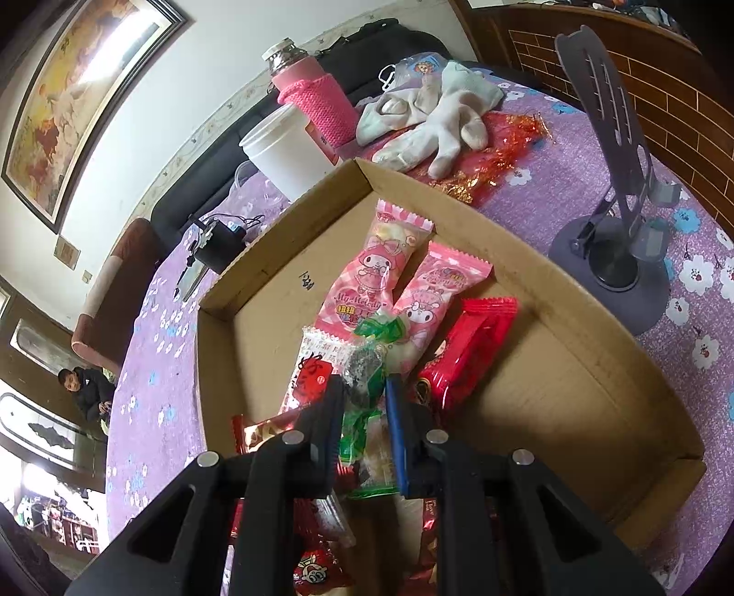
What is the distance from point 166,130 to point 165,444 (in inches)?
67.78

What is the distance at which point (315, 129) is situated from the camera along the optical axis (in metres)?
0.273

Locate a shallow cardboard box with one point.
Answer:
(504, 229)

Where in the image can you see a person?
[86, 394]

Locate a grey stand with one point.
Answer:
[610,229]

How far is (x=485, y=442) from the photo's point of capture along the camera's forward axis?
11.0 cm

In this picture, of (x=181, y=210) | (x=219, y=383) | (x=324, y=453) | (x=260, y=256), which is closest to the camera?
(x=324, y=453)

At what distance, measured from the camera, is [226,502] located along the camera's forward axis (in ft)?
0.194

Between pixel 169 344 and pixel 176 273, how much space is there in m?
0.220

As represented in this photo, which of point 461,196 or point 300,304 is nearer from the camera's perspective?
point 461,196

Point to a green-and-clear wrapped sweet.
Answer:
(367,371)

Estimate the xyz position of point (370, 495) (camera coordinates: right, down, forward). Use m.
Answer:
(0.003, 0.085, 0.108)

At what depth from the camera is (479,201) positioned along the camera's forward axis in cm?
17.8

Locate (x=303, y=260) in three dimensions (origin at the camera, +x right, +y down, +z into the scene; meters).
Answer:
(-0.054, -0.043, 0.244)

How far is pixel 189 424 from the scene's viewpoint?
234mm

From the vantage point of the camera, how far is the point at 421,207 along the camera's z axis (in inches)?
7.06

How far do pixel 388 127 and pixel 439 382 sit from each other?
11.29 inches

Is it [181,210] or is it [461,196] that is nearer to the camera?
[461,196]

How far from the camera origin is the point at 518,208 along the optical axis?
16.1 cm

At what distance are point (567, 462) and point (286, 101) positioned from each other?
18.04 inches

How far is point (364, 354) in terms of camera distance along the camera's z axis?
12.2 cm
